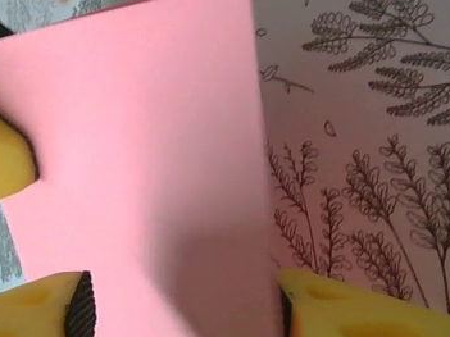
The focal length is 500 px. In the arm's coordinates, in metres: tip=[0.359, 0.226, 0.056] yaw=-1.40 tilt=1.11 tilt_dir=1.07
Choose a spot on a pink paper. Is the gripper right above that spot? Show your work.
Pink paper: pixel (135, 96)
Spot straight below the gripper: (189, 290)
Offset right in the picture ~ 0.004 m
Offset up in the picture ~ 0.036 m
Picture right, in the arm's axes = (cos(yaw), sin(yaw)) = (cos(-1.40), sin(-1.40)) = (0.170, -0.985)
Picture up, in the arm's axes = (-sin(yaw), cos(yaw)) = (0.985, 0.170)
Move = offset right * picture right + offset up * picture up = 0.004 * (0.170, -0.985) + 0.036 * (0.985, 0.170) = (0.036, 0.002) m
New position = tip + move = (0.359, 0.226) + (0.036, 0.002) = (0.395, 0.228) m
Length of the move = sqrt(0.036**2 + 0.002**2) = 0.036 m
Lined up (within 0.02 m)? 0.036 >= 0.02, so no
